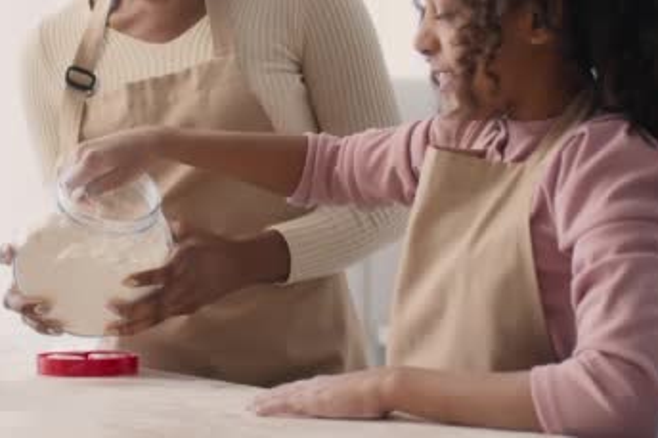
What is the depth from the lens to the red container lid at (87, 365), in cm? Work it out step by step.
Edges: (36, 363), (138, 363)
Real span across the line of sight: about 10.4 cm
Span in the image = 138 - 36 = 102 px
Focal length: about 1590 px
Depth = focal length * real span / span in the image = 1590 * 10.4 / 102 = 162.1 cm
